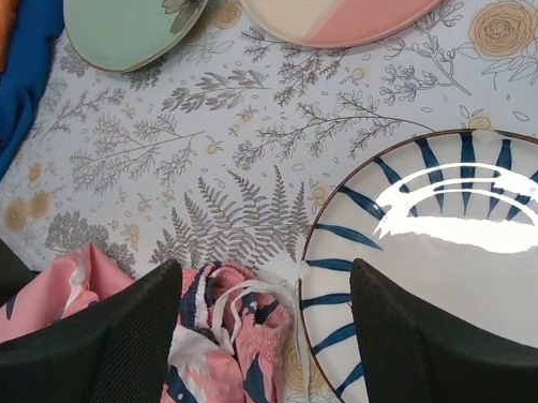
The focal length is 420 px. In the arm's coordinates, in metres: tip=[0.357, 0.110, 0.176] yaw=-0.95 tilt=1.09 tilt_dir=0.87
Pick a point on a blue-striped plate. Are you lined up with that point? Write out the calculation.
Blue-striped plate: pixel (488, 224)
Where the gripper would land, going straight down: (368, 275)
Error right in the picture ≈ 0.076 m
Error up in the picture ≈ 0.031 m
Picture right, in the arm's axes = (cos(yaw), sin(yaw)) = (cos(-0.95), sin(-0.95)) = (0.582, -0.813)
Picture up, in the arm's axes = (-sin(yaw), cos(yaw)) = (0.813, 0.582)
Move = error right × picture right + error up × picture up = 0.076 × (0.582, -0.813) + 0.031 × (0.813, 0.582) = (0.069, -0.044) m
New position = tip + move = (0.357, 0.110) + (0.069, -0.044) = (0.426, 0.066) m
Distance to move = √(0.069² + (-0.044)²) = 0.082 m
Lined up (within 0.02 m)? 0.082 ≥ 0.02, so no
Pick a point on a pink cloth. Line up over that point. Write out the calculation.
Pink cloth: pixel (219, 402)
Where the gripper would land, going straight down: (368, 275)
Error right in the picture ≈ -0.094 m
Error up in the picture ≈ -0.084 m
Picture right, in the arm's axes = (cos(yaw), sin(yaw)) = (cos(-0.95), sin(-0.95)) = (0.582, -0.813)
Picture up, in the arm's axes = (-sin(yaw), cos(yaw)) = (0.813, 0.582)
Move = error right × picture right + error up × picture up = -0.094 × (0.582, -0.813) + (-0.084) × (0.813, 0.582) = (-0.123, 0.028) m
New position = tip + move = (0.357, 0.110) + (-0.123, 0.028) = (0.234, 0.138) m
Distance to move = √((-0.123)² + 0.028²) = 0.126 m
Lined up to begin with (within 0.02 m)? 0.126 ≥ 0.02, so no
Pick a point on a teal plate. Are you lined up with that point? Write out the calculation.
Teal plate: pixel (133, 2)
Where the gripper would land, going straight down: (368, 275)
Error right in the picture ≈ -0.217 m
Error up in the picture ≈ 0.268 m
Picture right, in the arm's axes = (cos(yaw), sin(yaw)) = (cos(-0.95), sin(-0.95)) = (0.582, -0.813)
Picture up, in the arm's axes = (-sin(yaw), cos(yaw)) = (0.813, 0.582)
Move = error right × picture right + error up × picture up = -0.217 × (0.582, -0.813) + 0.268 × (0.813, 0.582) = (0.092, 0.332) m
New position = tip + move = (0.357, 0.110) + (0.092, 0.332) = (0.449, 0.442) m
Distance to move = √(0.092² + 0.332²) = 0.345 m
Lined up (within 0.02 m)? 0.345 ≥ 0.02, so no
